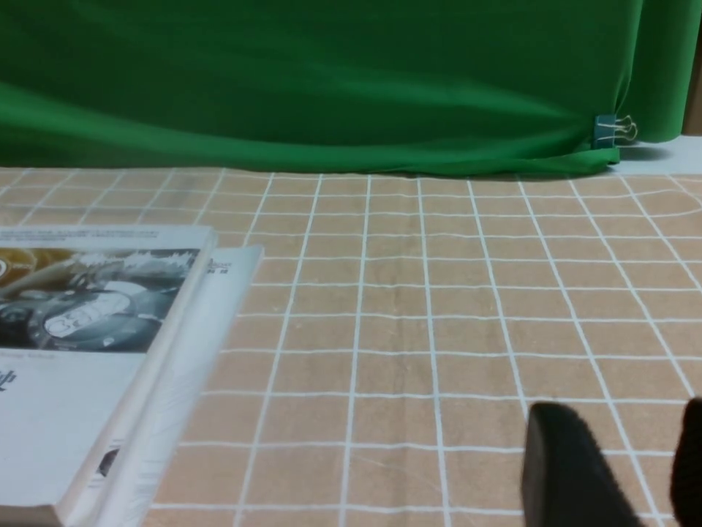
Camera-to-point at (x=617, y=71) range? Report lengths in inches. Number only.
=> 23.8
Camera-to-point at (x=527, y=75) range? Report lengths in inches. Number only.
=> 24.2
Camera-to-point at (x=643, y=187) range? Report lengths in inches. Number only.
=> 22.7
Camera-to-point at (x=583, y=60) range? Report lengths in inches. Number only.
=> 23.7
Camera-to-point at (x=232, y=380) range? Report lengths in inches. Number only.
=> 14.7
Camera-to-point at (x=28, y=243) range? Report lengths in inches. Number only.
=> 18.6
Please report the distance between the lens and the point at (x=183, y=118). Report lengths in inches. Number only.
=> 25.9
